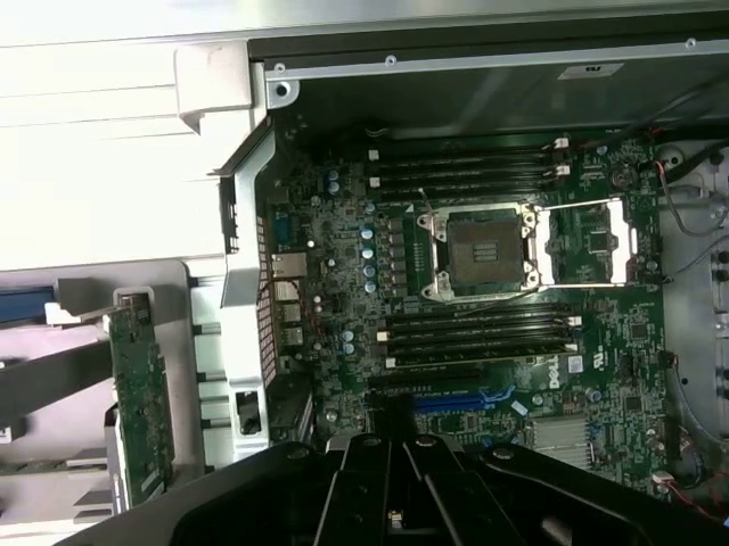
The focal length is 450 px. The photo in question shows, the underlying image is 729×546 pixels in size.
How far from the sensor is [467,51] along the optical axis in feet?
0.655

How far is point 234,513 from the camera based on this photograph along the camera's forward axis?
0.283 ft

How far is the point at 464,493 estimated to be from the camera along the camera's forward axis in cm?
8.4

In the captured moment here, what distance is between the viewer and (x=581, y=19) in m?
0.199

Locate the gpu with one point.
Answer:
(141, 400)

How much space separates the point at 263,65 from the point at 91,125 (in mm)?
244

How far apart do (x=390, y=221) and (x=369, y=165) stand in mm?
45

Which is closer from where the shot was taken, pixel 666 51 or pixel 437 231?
pixel 666 51

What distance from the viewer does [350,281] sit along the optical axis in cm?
34.9

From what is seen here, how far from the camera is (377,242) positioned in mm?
348

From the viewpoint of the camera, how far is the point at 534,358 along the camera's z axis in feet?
1.161

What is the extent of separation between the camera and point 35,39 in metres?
0.361

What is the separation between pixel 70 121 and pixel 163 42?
100 mm

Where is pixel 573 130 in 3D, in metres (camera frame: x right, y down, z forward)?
(0.162, -0.115, 0.343)

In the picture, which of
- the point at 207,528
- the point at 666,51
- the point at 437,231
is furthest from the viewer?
the point at 437,231

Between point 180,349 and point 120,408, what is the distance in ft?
0.269

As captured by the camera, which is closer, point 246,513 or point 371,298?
point 246,513

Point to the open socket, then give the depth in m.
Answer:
(477, 254), 0.349 m

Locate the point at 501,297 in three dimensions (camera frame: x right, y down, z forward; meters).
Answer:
(0.108, 0.015, 0.351)
